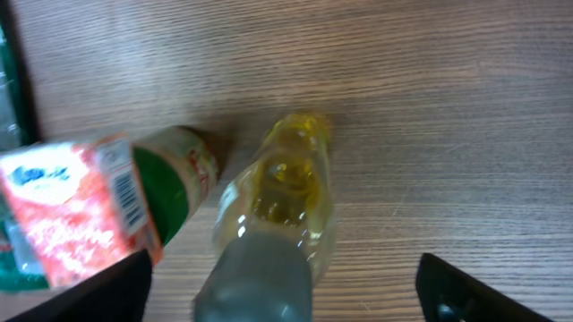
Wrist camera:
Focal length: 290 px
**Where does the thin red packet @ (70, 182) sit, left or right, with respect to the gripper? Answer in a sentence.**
Pretty sure it's left.

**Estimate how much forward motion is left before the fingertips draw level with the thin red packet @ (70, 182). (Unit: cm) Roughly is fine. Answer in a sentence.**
I'd say 4 cm.

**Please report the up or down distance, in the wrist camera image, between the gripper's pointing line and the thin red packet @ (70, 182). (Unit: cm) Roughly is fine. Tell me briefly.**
Looks like 1 cm up.

